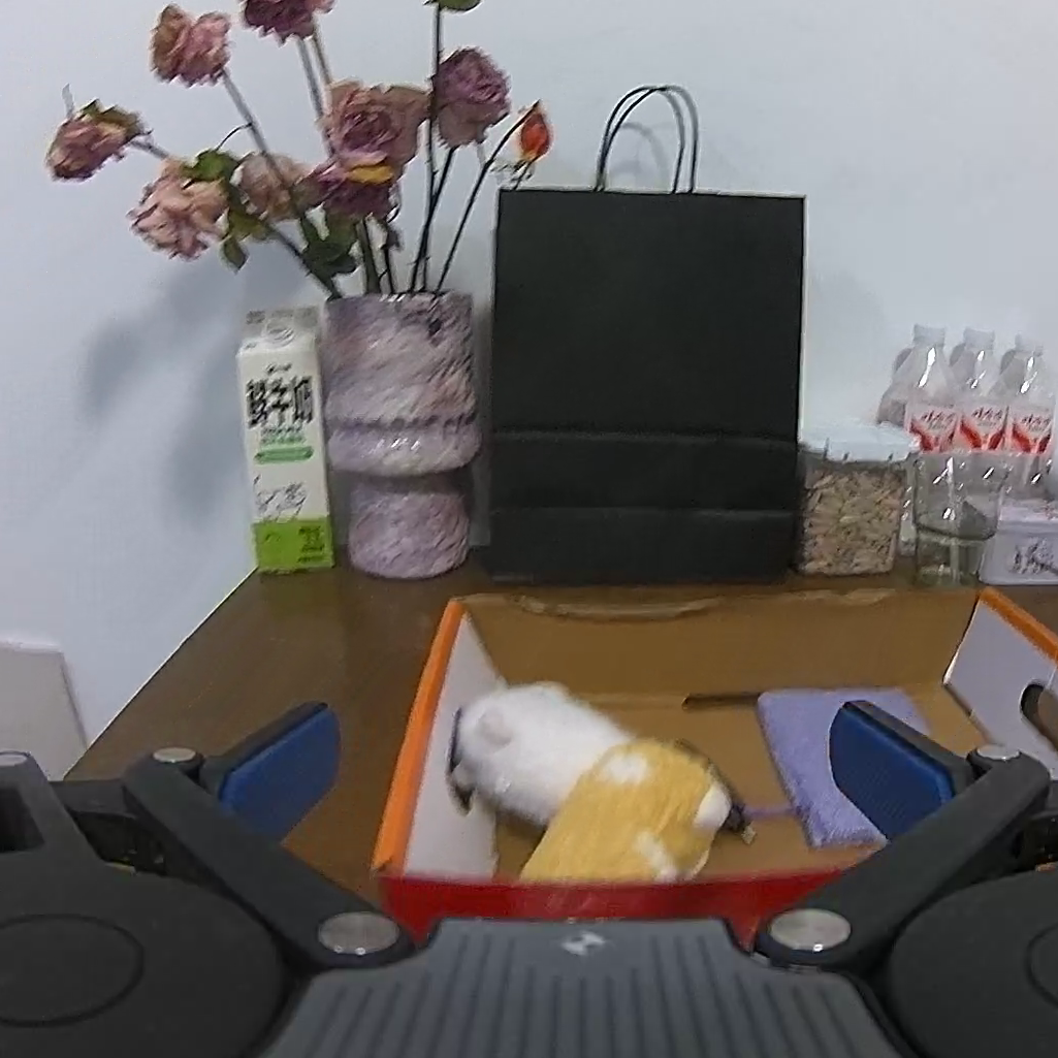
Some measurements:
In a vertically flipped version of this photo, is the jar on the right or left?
Right.
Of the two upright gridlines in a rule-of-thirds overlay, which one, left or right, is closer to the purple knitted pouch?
Right.
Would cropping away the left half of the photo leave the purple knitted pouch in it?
Yes.
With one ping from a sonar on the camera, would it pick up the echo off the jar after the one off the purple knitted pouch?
Yes.
